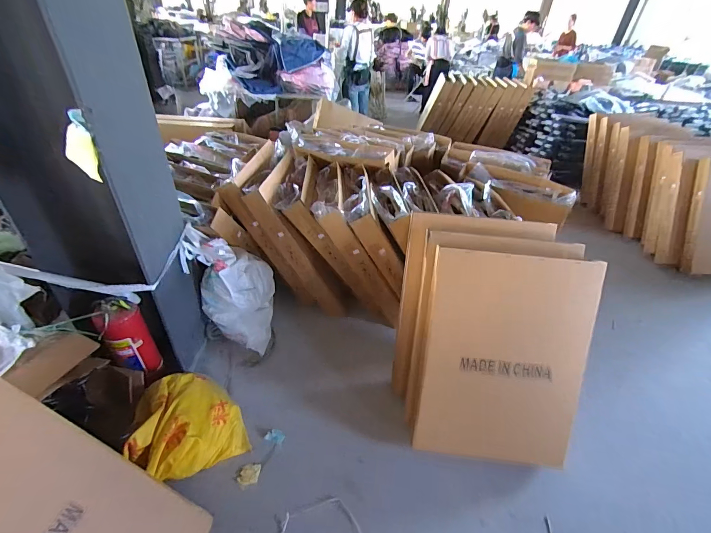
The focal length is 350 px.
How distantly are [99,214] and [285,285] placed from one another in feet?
3.107

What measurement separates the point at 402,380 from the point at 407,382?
0.027 m

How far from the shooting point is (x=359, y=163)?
203.2 cm

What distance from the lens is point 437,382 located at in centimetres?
137.2

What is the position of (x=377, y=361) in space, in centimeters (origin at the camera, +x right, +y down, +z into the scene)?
(11.6, 48.9, 179.2)

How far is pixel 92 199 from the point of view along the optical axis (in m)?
1.320

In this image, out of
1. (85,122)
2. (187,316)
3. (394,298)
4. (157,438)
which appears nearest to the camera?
(85,122)

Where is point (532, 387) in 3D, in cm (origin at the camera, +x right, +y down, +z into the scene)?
(68.3, 46.6, 133.4)

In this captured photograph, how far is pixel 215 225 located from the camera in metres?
1.632

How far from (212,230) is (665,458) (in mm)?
2134

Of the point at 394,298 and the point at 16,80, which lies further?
the point at 394,298

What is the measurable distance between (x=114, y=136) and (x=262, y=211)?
764mm

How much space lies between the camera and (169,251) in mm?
1412

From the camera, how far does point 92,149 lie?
100.9cm

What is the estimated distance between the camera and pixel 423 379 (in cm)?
138.4

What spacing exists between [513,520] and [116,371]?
156.3 cm

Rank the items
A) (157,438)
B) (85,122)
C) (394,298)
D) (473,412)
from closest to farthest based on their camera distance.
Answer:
(85,122) → (157,438) → (473,412) → (394,298)

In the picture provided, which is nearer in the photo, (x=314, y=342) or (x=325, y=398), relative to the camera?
(x=325, y=398)

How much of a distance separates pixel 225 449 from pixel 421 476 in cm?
78.9

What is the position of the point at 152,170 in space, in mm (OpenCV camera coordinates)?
(-729, -345, 1260)

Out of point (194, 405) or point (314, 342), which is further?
point (314, 342)

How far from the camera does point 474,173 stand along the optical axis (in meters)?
2.038

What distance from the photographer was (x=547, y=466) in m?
1.346
